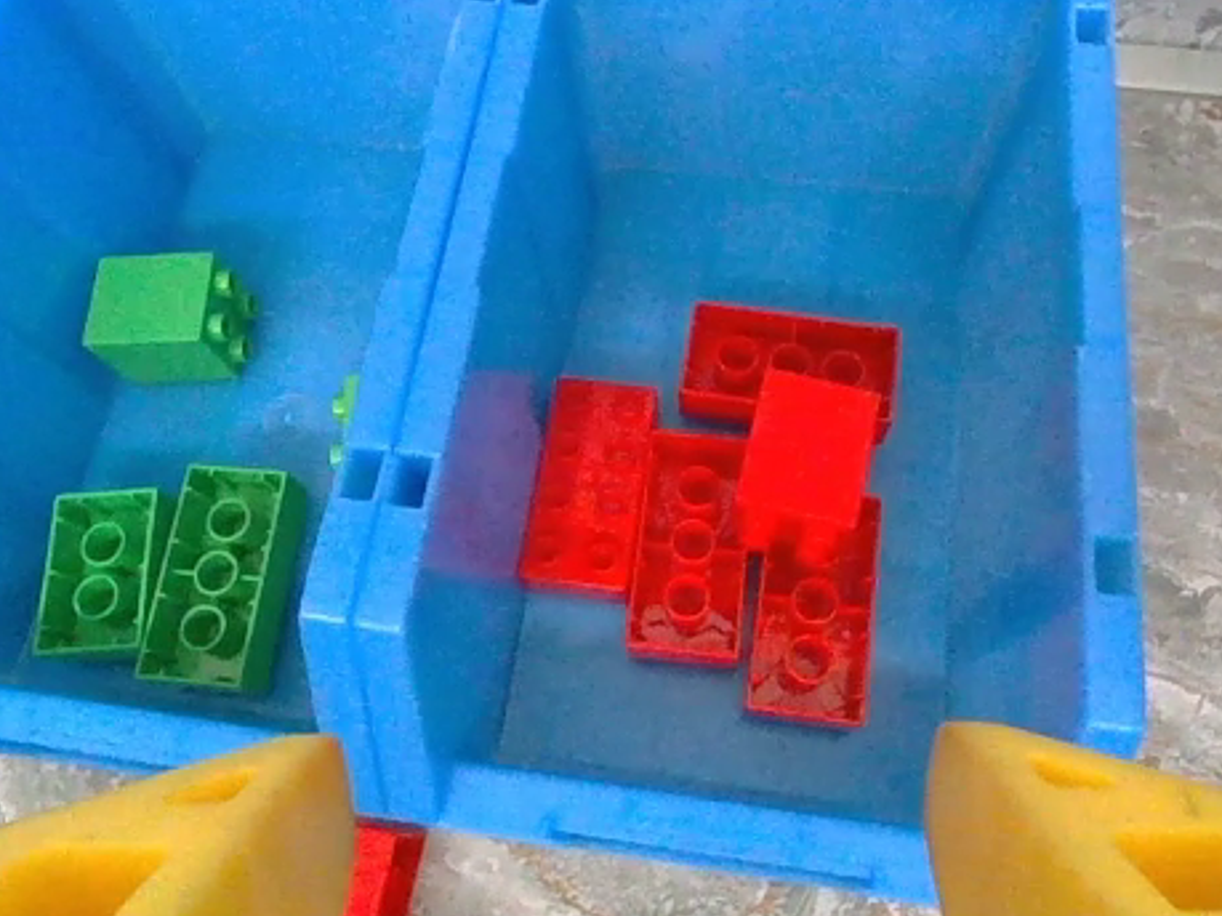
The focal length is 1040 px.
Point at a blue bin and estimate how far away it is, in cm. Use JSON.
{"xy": [842, 113], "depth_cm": 33.0}
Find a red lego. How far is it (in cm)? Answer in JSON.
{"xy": [587, 504], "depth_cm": 30.6}
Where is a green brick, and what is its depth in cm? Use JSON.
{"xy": [227, 579], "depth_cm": 31.4}
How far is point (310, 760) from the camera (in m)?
0.084
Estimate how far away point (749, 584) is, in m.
0.306
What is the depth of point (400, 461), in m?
0.220
